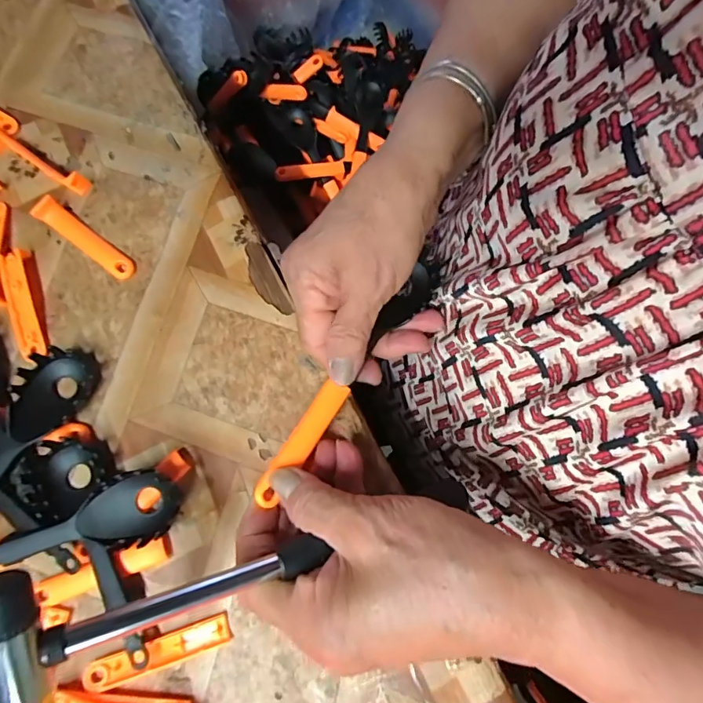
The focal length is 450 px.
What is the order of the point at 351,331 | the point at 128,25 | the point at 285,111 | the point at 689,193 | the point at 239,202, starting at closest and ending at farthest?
the point at 689,193
the point at 351,331
the point at 239,202
the point at 128,25
the point at 285,111

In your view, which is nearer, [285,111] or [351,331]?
[351,331]

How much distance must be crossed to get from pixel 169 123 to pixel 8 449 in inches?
9.36

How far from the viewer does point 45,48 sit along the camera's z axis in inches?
13.79

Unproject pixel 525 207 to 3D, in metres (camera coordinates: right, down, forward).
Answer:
(0.073, -0.060, 0.190)

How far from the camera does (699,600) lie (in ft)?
0.660

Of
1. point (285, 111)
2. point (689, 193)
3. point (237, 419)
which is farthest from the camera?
point (285, 111)

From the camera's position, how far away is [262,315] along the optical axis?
28.4 centimetres

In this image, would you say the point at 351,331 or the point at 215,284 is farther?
the point at 215,284

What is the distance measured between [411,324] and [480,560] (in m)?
0.142

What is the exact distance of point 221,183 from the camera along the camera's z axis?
0.309 m

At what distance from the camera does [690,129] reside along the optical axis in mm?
137

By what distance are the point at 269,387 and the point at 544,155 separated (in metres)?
0.185

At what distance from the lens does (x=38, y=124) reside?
1.080 feet

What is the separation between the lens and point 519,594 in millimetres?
167

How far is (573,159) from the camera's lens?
6.63 inches

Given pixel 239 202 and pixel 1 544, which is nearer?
pixel 1 544

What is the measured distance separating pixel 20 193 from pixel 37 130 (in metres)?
0.051

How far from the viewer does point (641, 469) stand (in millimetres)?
191

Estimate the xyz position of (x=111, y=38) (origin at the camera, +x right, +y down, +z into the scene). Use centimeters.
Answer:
(-18.5, -24.1, 34.8)

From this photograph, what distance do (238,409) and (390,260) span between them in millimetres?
125

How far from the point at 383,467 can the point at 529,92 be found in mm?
196

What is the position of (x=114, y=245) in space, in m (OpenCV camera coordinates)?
(-0.156, -0.070, 0.299)
